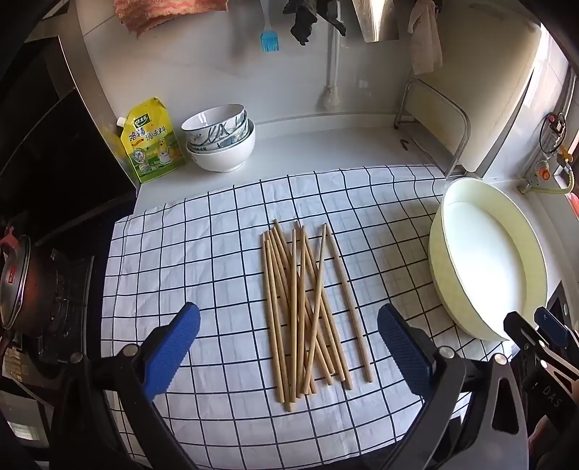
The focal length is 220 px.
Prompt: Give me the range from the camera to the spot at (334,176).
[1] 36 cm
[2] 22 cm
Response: [1] 36 cm

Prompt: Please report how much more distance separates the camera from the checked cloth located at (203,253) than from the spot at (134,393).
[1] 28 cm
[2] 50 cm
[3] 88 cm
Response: [1] 28 cm

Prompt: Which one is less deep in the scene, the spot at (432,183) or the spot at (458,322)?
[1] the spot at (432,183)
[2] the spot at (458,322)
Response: [2] the spot at (458,322)

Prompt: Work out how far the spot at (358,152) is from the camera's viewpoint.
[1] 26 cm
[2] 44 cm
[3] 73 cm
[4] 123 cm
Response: [2] 44 cm

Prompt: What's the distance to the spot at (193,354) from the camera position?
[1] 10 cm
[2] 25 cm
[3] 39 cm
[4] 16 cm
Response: [2] 25 cm

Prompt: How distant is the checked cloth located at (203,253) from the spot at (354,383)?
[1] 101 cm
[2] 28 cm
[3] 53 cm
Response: [2] 28 cm

